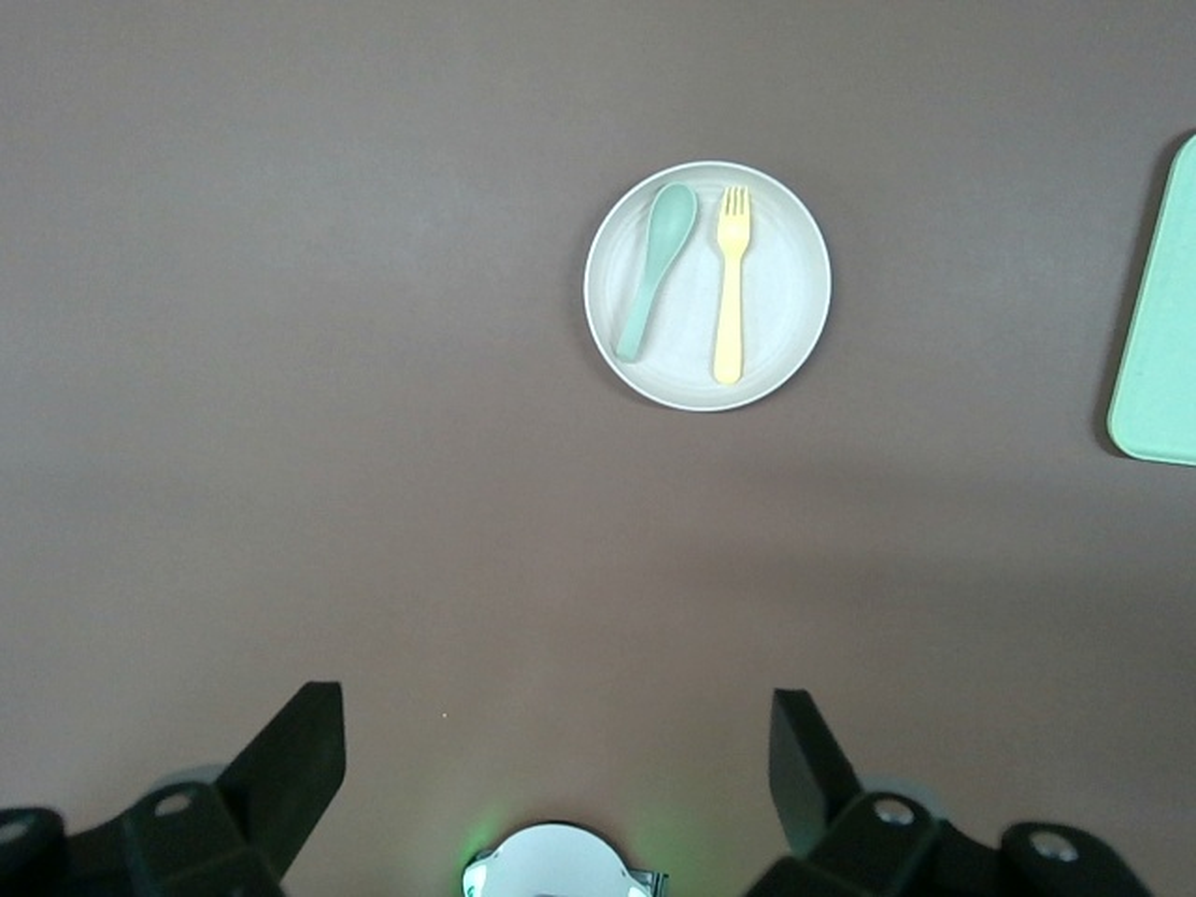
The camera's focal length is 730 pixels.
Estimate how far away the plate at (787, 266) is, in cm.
59.5
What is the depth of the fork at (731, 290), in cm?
59.6
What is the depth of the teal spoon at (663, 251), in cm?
59.3
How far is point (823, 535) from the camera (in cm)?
63.9
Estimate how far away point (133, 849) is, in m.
0.099
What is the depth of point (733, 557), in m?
0.648
